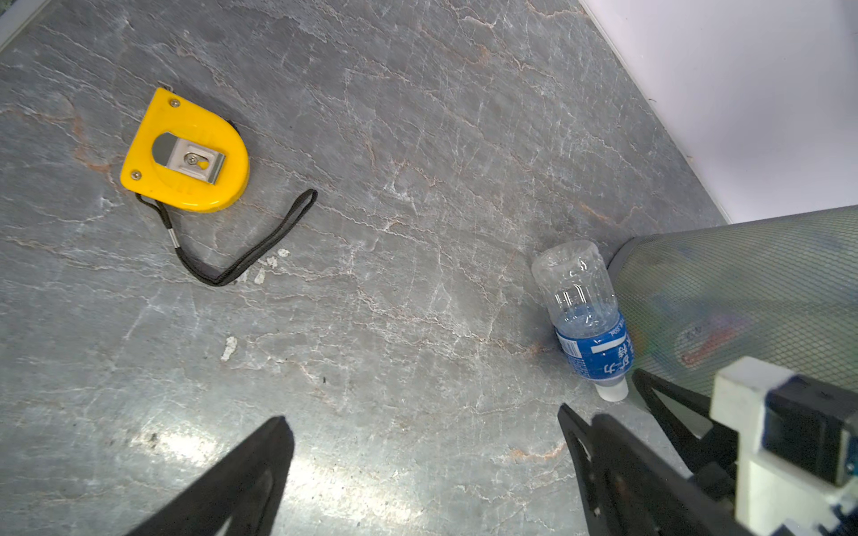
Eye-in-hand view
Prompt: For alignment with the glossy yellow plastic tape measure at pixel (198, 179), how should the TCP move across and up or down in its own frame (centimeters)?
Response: Left 13.7cm, up 5.0cm.

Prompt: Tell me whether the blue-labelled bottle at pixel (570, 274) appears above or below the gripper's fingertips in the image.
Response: Above.

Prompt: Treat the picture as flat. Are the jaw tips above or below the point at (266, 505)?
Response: Above.

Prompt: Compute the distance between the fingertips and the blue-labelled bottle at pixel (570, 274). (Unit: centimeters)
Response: 22.1cm.

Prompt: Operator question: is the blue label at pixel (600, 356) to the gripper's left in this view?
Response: No.

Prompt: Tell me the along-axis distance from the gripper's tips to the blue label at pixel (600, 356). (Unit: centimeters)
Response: 15.6cm.

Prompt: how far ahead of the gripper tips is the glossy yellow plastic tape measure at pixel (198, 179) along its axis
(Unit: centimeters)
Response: 11.5cm.

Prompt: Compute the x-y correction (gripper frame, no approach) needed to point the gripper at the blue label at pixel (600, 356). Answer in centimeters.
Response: Right 15.9cm, down 11.4cm.

